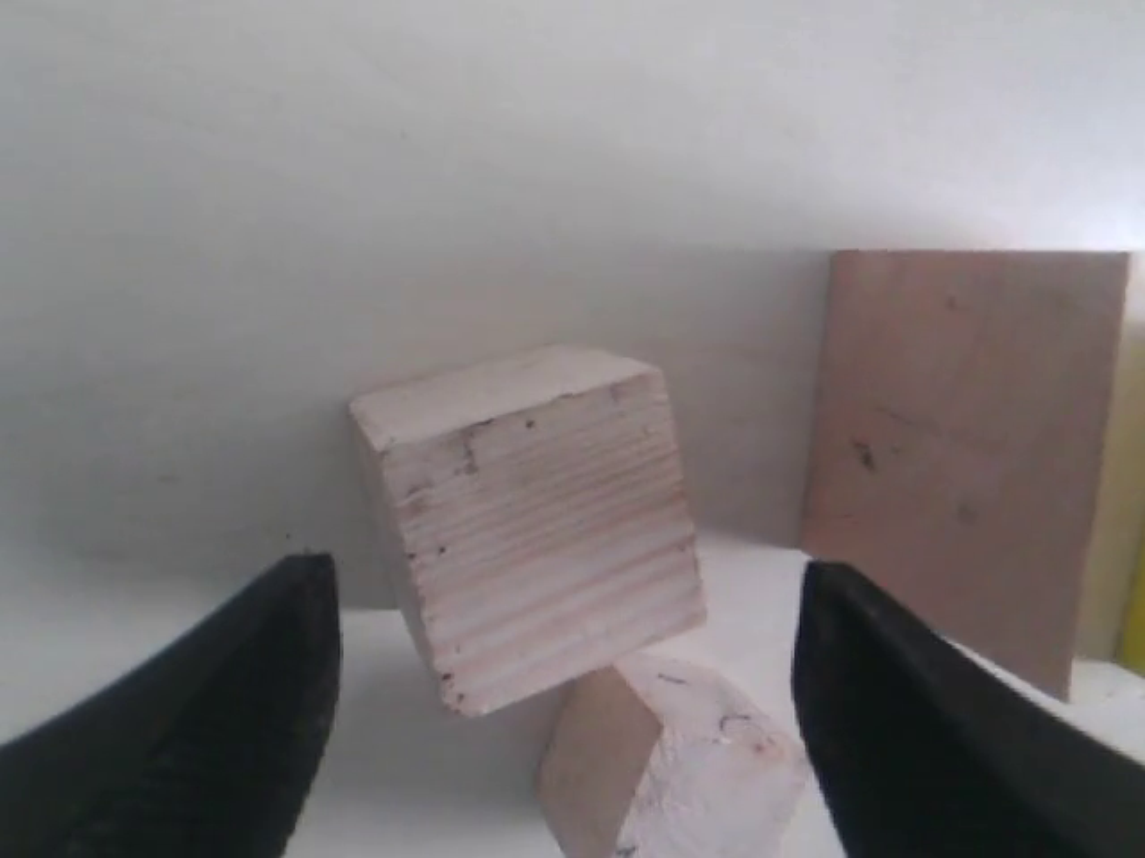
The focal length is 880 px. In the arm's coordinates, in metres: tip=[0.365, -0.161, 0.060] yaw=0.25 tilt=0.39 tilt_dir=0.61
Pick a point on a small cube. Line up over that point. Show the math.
Small cube: pixel (526, 478)
Where the gripper would land: (514, 542)
Gap right in the picture ≈ 0.003 m
Gap up in the picture ≈ 0.011 m
Picture right, in the arm's axes = (cos(yaw), sin(yaw)) = (cos(0.25), sin(0.25)) = (0.969, 0.247)
Picture up, in the arm's axes = (-sin(yaw), cos(yaw)) = (-0.247, 0.969)
Move = gap right × picture right + gap up × picture up = 0.003 × (0.969, 0.247) + 0.011 × (-0.247, 0.969) = (0.000, 0.011) m
Target = tip + move = (0.365, -0.161) + (0.000, 0.011) = (0.365, -0.150) m
Length of the move = √(0.000² + 0.011²) = 0.011 m
Lined up already (within 0.02 m)? 0.011 < 0.02, so yes
